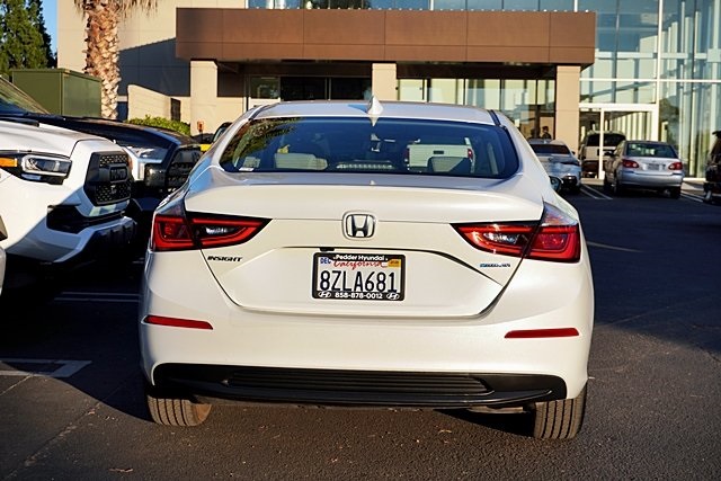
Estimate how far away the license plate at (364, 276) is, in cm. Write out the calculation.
Edge pixels: (312, 275), (404, 278)
Physical span ≈ 31.0 cm
Apparent span = sqrt((404 - 312)^2 + (278 - 275)^2) = 92 px
Focal length ≈ 1140 px
Distance = focal length * physical span / apparent span = 1140 * 31.0 / 92 = 384.1 cm
